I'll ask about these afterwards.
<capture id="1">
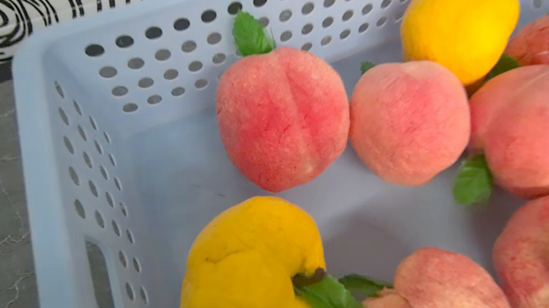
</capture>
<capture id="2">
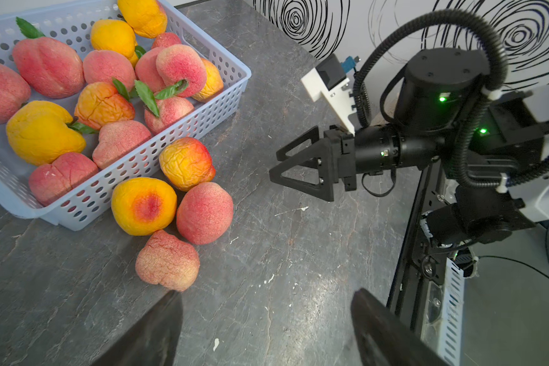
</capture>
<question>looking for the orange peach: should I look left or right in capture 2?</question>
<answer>left</answer>
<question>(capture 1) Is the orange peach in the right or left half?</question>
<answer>right</answer>
